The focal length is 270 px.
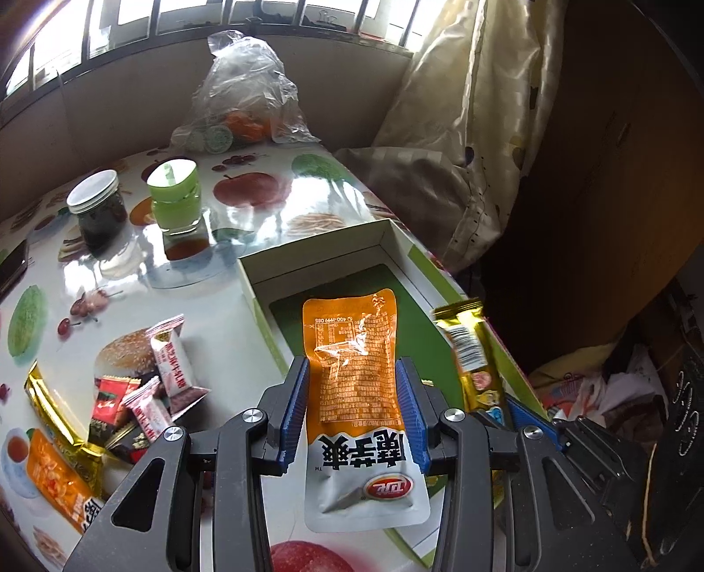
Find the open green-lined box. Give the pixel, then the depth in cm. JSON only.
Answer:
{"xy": [397, 247], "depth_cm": 25.2}

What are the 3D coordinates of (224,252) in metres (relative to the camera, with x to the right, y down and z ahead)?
(-0.117, -0.040, 0.232)

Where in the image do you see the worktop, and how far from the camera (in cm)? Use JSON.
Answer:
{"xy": [264, 194], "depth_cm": 29.7}

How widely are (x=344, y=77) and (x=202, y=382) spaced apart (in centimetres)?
61.9

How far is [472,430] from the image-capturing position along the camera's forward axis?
67 millimetres

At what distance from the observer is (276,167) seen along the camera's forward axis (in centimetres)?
33.9

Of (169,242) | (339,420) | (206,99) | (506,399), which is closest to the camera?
(339,420)

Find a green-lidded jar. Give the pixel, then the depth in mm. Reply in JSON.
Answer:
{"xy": [176, 198], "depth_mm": 202}

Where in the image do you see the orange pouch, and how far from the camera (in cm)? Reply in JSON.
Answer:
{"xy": [358, 383], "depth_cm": 11.9}

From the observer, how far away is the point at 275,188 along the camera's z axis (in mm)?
306

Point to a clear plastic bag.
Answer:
(247,88)

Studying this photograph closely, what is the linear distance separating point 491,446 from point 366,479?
0.180ft

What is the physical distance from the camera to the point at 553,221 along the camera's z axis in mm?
612

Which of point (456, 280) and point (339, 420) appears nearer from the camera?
point (339, 420)

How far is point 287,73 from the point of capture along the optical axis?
39.2cm

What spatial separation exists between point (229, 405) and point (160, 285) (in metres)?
0.12

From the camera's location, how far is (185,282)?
0.20 meters

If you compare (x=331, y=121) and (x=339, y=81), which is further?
(x=331, y=121)

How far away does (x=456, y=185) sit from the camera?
0.53 meters

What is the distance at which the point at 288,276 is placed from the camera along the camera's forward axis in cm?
22.4

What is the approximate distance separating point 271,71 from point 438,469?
42.5 cm

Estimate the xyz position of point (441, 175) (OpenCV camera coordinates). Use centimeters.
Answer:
(19.8, -25.9, 52.0)

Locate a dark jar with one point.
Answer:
[99, 211]
